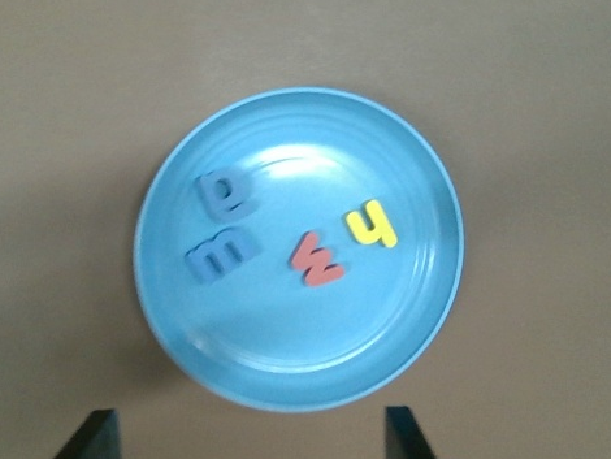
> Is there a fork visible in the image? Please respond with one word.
No
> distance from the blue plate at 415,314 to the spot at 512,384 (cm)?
10.5 cm.
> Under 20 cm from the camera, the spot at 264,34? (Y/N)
N.
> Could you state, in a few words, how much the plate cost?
The price cannot be determined.
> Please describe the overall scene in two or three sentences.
A round blue plate rests on a plain brownish surface, viewed from above. Four letter-shaped pieces lie on it: two blue ones on the left, a red one near the centre and a yellow one on the right. Two dark gripper tips are visible at the bottom edge of the image.
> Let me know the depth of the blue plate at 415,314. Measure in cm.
32.6 cm.
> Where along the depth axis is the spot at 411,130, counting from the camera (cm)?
29.7 cm.
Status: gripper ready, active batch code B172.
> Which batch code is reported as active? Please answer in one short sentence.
The active batch code is B172.
